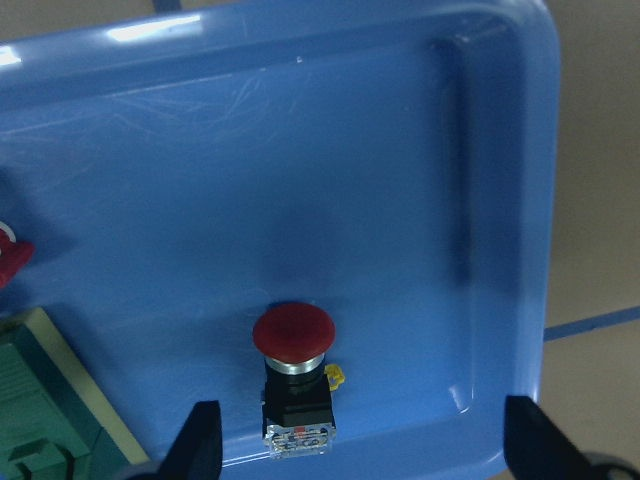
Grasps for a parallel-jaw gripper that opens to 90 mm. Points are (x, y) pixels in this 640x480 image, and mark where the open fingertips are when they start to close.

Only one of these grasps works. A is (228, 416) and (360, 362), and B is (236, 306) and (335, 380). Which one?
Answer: A

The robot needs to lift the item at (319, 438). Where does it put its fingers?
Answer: [[239, 378], [349, 366]]

